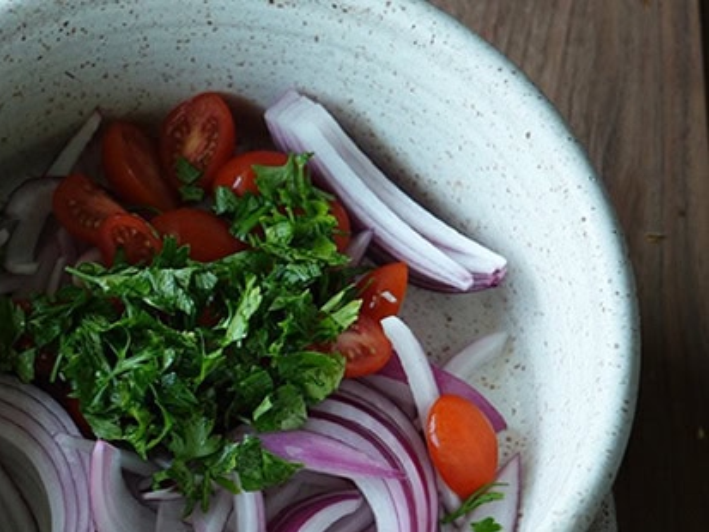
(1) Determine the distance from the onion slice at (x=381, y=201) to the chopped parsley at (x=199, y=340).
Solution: ~0.080 m
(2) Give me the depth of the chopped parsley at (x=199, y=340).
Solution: The chopped parsley at (x=199, y=340) sits about 0.628 m away.
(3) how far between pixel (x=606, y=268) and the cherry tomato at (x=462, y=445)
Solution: Just about 0.063 m.
